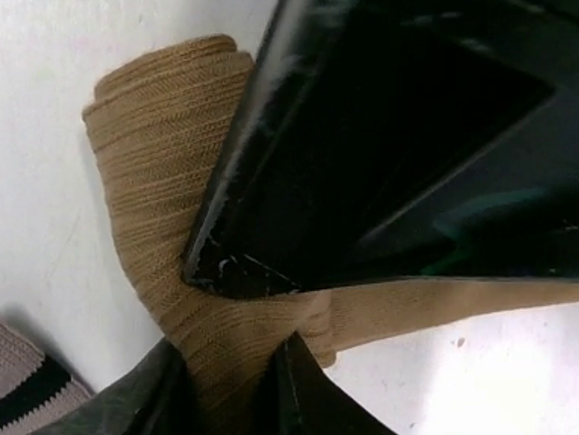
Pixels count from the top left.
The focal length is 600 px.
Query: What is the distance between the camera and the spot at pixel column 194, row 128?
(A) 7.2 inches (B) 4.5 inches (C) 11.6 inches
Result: B
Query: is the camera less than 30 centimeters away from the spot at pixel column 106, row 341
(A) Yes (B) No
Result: A
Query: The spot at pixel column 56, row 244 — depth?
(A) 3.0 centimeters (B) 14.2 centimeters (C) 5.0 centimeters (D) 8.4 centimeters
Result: B
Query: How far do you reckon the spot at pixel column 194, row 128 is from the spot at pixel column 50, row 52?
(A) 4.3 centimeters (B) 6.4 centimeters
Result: A
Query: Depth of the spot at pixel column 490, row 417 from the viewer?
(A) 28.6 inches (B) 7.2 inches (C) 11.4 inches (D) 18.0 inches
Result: B
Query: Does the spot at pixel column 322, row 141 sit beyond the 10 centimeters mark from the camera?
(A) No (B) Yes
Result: A
